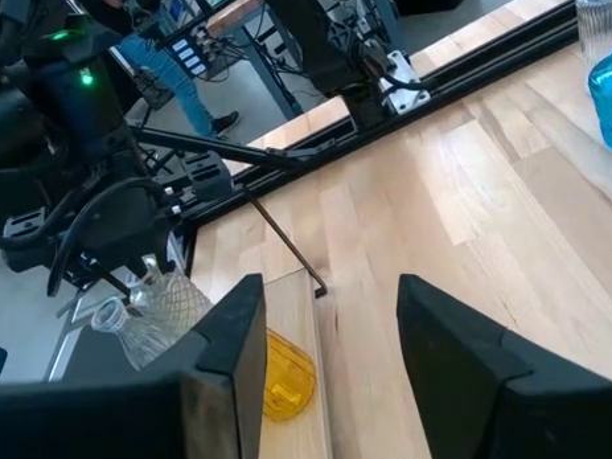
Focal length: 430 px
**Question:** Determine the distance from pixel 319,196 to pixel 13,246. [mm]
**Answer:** Approximately 421 mm

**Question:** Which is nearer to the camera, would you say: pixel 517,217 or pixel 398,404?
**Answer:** Pixel 398,404

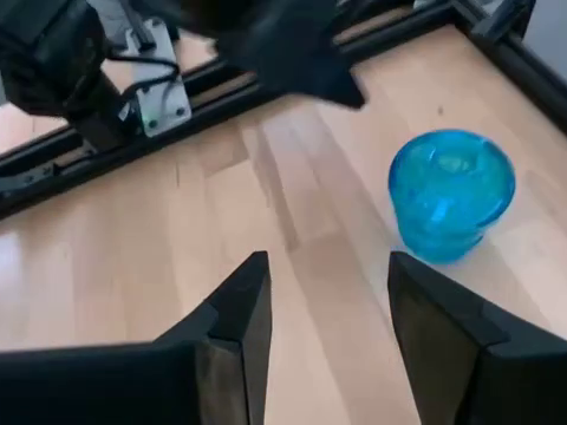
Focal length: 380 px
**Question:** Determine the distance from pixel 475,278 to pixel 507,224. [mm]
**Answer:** Approximately 50 mm

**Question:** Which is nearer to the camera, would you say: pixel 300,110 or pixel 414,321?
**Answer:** Pixel 414,321

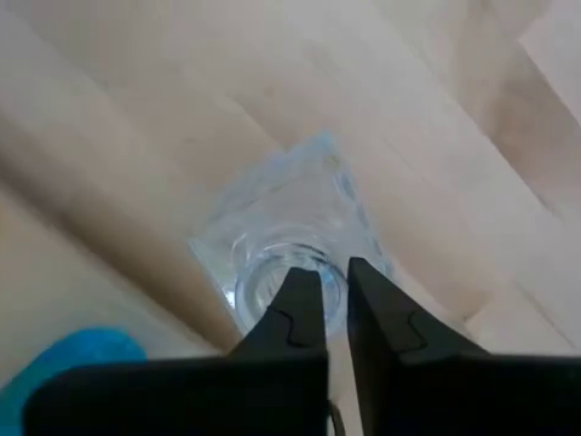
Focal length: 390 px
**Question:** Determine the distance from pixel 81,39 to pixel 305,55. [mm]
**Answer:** Approximately 123 mm

